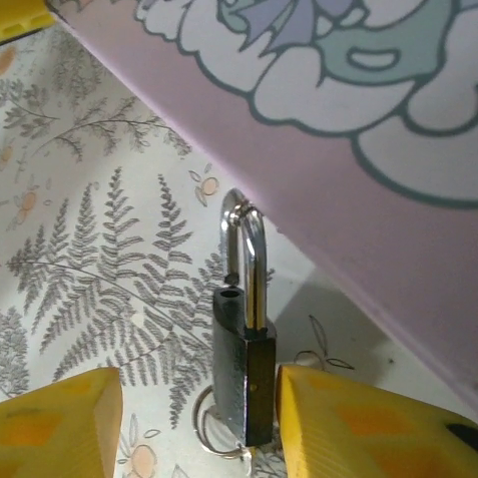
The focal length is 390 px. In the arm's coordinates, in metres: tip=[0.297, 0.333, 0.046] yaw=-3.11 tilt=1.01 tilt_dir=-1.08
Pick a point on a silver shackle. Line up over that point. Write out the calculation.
Silver shackle: at (252, 260)
Going straight down, the gripper lands at: (220, 387)
Error right in the image ≈ 0.019 m
Error up in the image ≈ 0.025 m
Image right, in the arm's axes = (cos(yaw), sin(yaw)) = (cos(-3.11), sin(-3.11)) = (-1.000, -0.032)
Image up, in the arm's axes = (-sin(yaw), cos(yaw)) = (0.032, -1.000)
Move = error right × image right + error up × image up = 0.019 × (-1.000, -0.032) + 0.025 × (0.032, -1.000) = (-0.018, -0.026) m
Target = tip + move = (0.297, 0.333) + (-0.018, -0.026) = (0.279, 0.307) m
Length of the move = √((-0.018)² + (-0.026)²) = 0.032 m
Lined up before the move (within 0.02 m)? 0.032 ≥ 0.02, so no
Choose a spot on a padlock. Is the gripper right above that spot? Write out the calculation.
Padlock: at (245, 383)
Going straight down, the gripper lands at: (220, 387)
Error right in the image ≈ 0.009 m
Error up in the image ≈ 0.001 m
Image right, in the arm's axes = (cos(yaw), sin(yaw)) = (cos(-3.11), sin(-3.11)) = (-1.000, -0.032)
Image up, in the arm's axes = (-sin(yaw), cos(yaw)) = (0.032, -1.000)
Move = error right × image right + error up × image up = 0.009 × (-1.000, -0.032) + 0.001 × (0.032, -1.000) = (-0.009, -0.001) m
Target = tip + move = (0.297, 0.333) + (-0.009, -0.001) = (0.288, 0.332) m
Length of the move = √((-0.009)² + (-0.001)²) = 0.009 m
Lined up (within 0.02 m)? 0.009 < 0.02, so yes
